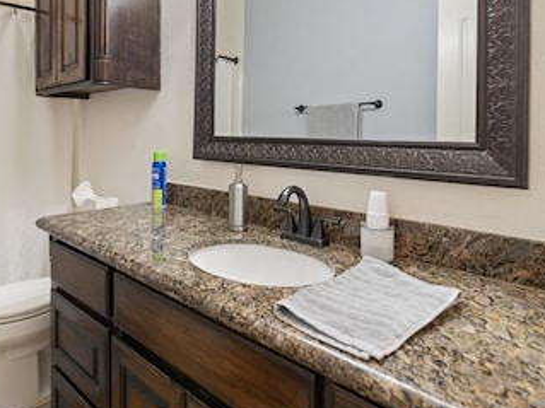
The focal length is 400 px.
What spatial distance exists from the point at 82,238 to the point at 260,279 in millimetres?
498

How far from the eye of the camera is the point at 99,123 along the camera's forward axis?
199 centimetres

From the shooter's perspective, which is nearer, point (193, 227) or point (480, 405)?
point (480, 405)

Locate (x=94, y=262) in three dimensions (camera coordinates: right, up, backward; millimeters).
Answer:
(-491, -151, -1076)

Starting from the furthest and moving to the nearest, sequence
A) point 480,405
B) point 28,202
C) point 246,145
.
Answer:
point 28,202 → point 246,145 → point 480,405

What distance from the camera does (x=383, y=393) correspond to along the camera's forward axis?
0.55 m

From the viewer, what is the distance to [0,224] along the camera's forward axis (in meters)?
1.93

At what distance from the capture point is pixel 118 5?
139cm

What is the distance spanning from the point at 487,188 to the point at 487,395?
1.70 feet

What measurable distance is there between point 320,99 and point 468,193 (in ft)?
1.48

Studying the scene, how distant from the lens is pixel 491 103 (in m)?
0.88

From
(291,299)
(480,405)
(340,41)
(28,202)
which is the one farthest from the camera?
(28,202)

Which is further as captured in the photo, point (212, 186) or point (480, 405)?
point (212, 186)

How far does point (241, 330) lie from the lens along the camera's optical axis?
0.71 meters

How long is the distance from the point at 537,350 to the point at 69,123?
219 cm

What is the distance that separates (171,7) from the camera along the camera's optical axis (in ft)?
4.90

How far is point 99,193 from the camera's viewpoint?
2.03m

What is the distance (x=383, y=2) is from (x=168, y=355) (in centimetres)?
99

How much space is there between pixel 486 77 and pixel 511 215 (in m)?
0.29

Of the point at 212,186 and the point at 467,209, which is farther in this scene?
the point at 212,186

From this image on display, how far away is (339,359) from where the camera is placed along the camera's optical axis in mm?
591

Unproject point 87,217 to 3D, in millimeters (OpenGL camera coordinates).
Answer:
(-634, -40, -1316)

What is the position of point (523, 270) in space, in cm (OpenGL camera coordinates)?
(49, -12, -89)
